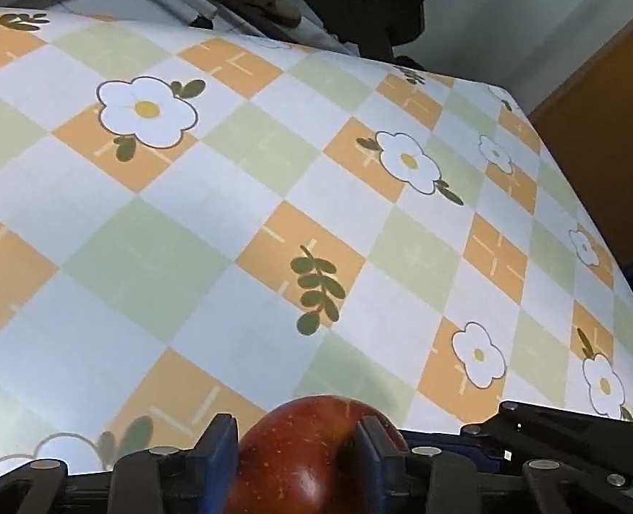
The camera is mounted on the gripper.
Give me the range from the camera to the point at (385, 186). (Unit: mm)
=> 339 mm
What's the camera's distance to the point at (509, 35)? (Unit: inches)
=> 49.2 in
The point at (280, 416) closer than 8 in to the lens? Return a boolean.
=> true
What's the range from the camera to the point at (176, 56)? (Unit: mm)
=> 311 mm
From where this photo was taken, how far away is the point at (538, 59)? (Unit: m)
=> 1.256 m
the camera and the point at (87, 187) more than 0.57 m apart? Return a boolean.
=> false
